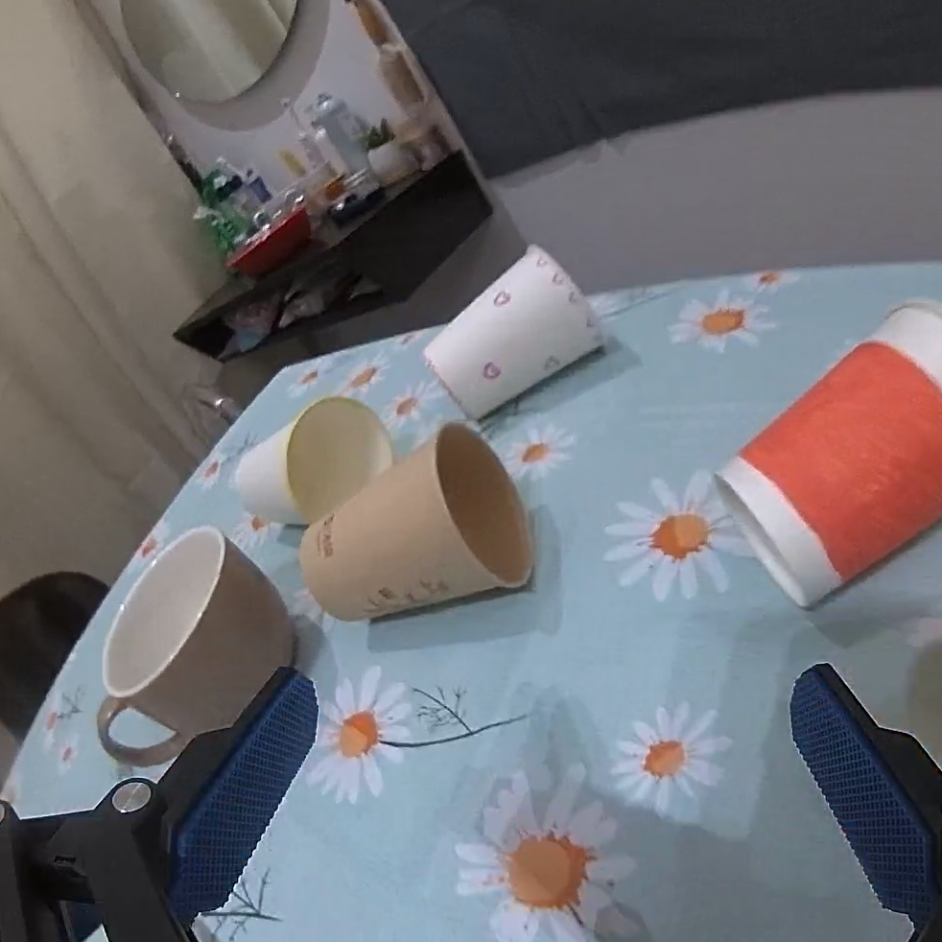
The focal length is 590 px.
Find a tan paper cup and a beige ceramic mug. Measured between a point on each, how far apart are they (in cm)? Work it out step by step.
Tan paper cup: at (438, 529), depth ≈ 21.2 cm
Beige ceramic mug: at (199, 637), depth ≈ 21.1 cm
Gap across the image ≈ 11.5 cm
Depth gap = 21.2 − 21.1 = 0.1 cm
Distance = √(gap across the image² + depth gap²) = √(11.5² + 0.1²) = 11.5 cm
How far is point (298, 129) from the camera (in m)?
0.897
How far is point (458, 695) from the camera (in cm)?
22.3
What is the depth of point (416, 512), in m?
0.215
